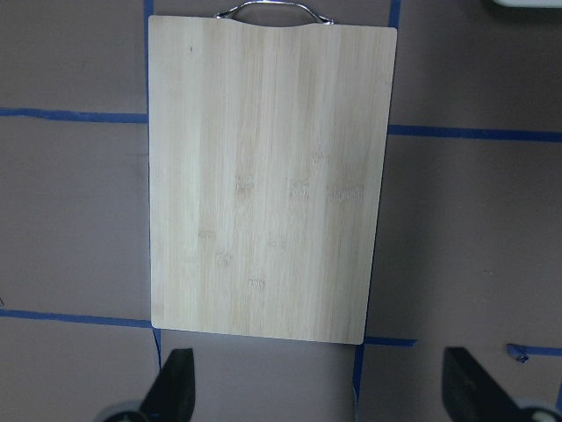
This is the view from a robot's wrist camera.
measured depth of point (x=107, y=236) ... 461 millimetres
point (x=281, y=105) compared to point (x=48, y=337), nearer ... point (x=281, y=105)
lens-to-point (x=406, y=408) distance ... 487 millimetres
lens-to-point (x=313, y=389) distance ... 489 millimetres
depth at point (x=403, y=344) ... 469 millimetres
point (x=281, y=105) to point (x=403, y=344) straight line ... 300 millimetres
